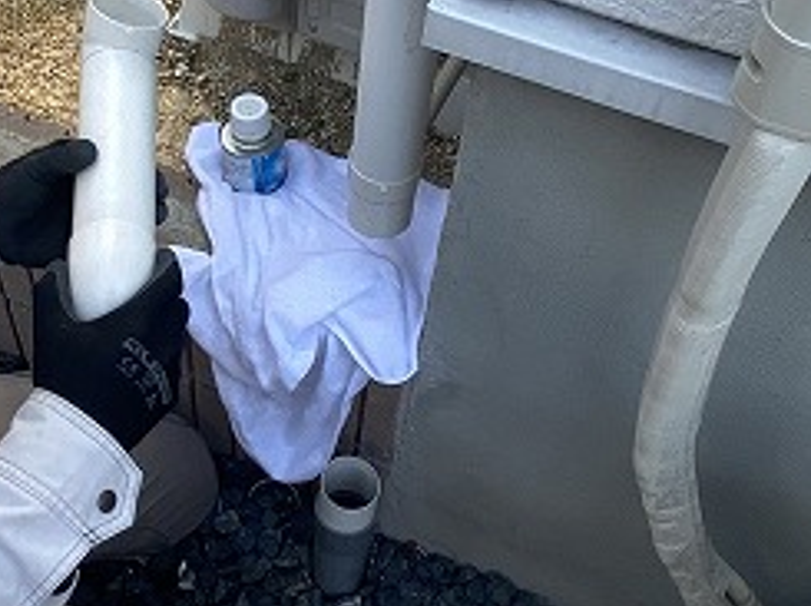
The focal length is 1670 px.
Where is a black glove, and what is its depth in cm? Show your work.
Position in the image: (114, 352)
Endpoints: (97, 422), (163, 250)
Size in the image = sqrt((163 - 97)^2 + (422 - 250)^2) = 184 px
Actual size ≈ 13.3 cm
Distance = focal length * actual size / size in the image = 1670 * 13.3 / 184 = 120.7 cm
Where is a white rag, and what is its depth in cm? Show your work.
Position in the image: (302, 303)
Endpoints: (296, 144), (309, 478)
Size in the image = sqrt((309 - 296)^2 + (478 - 144)^2) = 334 px
Actual size ≈ 29.8 cm
Distance = focal length * actual size / size in the image = 1670 * 29.8 / 334 = 149.0 cm
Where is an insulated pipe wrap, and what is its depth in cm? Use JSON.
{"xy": [686, 389], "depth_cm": 112.4}
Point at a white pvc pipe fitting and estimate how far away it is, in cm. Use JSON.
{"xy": [117, 150], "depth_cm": 131.8}
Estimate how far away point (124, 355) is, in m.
1.21
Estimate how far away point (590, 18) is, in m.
1.14
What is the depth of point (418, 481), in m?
1.59
